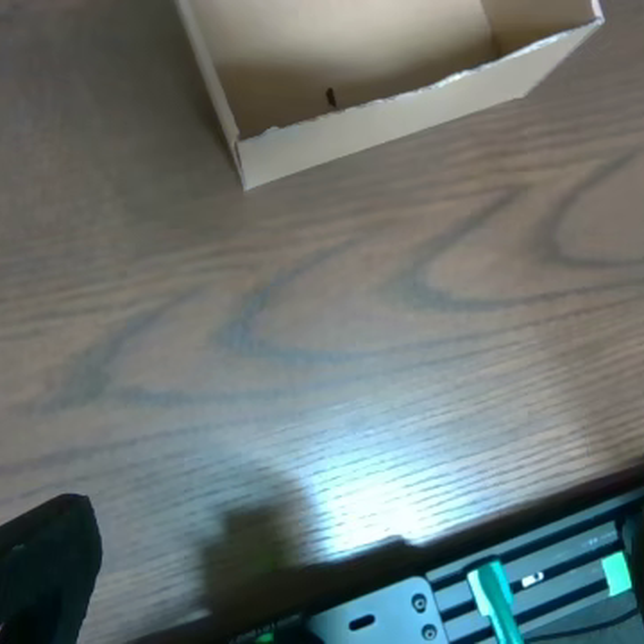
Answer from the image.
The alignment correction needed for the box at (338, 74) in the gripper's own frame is 13mm left and 53mm up.
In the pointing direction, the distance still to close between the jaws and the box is 323mm.
